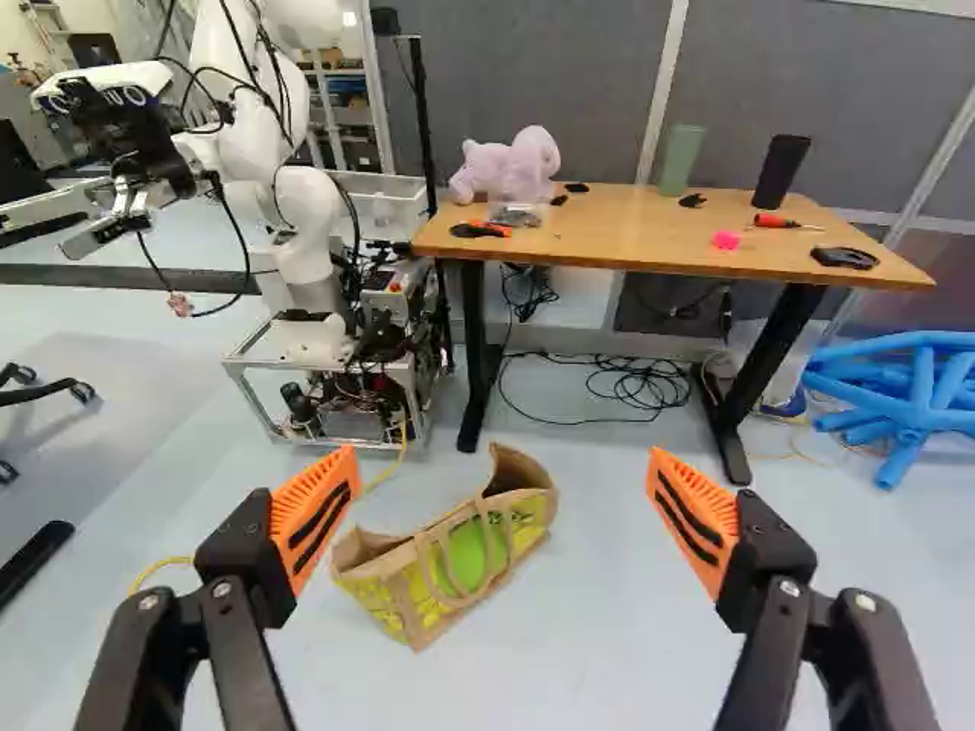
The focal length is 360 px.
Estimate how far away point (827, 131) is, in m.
1.132
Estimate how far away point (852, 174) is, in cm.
119.3
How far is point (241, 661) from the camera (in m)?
0.086
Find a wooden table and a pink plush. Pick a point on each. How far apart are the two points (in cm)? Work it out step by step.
Wooden table: at (610, 229), depth: about 87.4 cm
Pink plush: at (508, 160), depth: about 92.4 cm
Difference across the image: about 31.4 cm
Depth difference = 92.4 - 87.4 = 5.0 cm
Straight-line distance = sqrt(difference across the image^2 + depth difference^2) = sqrt(31.4^2 + 5.0^2) = 31.8 cm
